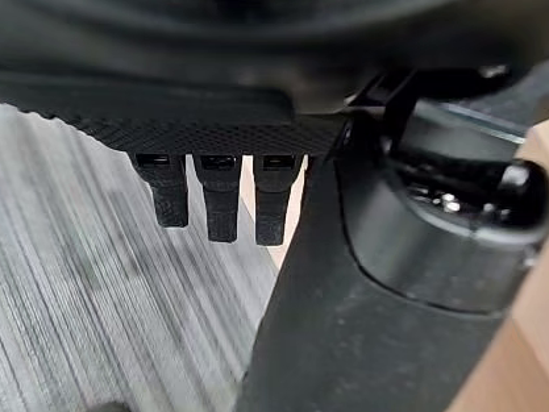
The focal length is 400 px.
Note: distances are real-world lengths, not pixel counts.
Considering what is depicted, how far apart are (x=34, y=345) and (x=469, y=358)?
1.957 ft

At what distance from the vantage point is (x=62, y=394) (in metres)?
0.508

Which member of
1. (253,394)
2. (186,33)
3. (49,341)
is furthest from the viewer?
(49,341)

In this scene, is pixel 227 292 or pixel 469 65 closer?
pixel 469 65

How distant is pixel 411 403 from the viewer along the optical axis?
0.220ft

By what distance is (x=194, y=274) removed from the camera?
2.068 feet

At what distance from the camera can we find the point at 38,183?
595mm

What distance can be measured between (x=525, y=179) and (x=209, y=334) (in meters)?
0.596

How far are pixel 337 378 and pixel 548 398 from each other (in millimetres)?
706

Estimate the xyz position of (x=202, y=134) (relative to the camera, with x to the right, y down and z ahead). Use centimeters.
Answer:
(-1.6, -1.5, 8.8)

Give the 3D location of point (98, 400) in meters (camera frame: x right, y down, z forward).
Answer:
(-0.239, 0.264, 0.520)

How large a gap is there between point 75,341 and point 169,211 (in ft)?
1.534

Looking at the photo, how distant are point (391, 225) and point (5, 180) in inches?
26.31

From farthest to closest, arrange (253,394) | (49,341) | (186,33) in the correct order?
(49,341)
(253,394)
(186,33)

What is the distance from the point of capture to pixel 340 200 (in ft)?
0.201

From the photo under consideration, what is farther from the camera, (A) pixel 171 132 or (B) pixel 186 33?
(A) pixel 171 132

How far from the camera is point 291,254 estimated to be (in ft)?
0.239

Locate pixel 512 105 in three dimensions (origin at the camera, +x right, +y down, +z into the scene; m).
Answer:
(0.032, -0.013, 0.056)

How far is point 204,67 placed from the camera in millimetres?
53

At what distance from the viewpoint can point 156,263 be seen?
61.5 centimetres

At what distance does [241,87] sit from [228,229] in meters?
0.142

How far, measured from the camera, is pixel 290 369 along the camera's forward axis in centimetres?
7.0

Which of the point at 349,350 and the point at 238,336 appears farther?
the point at 238,336
